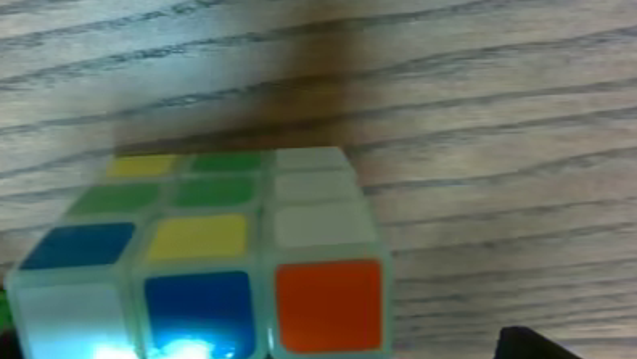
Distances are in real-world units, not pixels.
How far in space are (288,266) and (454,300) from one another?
8.3 centimetres

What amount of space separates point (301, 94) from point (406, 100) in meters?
0.024

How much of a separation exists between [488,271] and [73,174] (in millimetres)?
108

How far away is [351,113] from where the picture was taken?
12.4 cm

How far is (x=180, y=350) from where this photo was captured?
7.6 centimetres

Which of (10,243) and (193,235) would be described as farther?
(10,243)

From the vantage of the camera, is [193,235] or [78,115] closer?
[193,235]

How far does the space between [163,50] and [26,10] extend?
32mm

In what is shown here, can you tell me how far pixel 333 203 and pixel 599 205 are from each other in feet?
0.267

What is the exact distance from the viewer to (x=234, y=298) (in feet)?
0.241

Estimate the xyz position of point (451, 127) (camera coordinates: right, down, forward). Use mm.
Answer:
(31, -12, 127)

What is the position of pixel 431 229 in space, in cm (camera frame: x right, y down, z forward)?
(2.8, 1.2, 13.6)

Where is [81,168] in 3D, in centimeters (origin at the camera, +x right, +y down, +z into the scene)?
(-5.8, -0.3, 12.2)

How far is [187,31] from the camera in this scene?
0.114 meters

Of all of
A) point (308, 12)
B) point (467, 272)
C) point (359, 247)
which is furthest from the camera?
point (467, 272)

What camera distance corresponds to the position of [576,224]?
5.46 inches

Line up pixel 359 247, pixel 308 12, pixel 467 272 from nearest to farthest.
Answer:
pixel 359 247 → pixel 308 12 → pixel 467 272

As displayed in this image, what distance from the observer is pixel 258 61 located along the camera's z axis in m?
0.117

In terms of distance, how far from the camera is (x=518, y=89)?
0.125 meters

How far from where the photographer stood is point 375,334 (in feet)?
0.256

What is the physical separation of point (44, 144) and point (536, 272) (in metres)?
0.129

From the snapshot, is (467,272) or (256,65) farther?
(467,272)

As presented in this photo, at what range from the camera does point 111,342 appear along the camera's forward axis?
7.4 cm
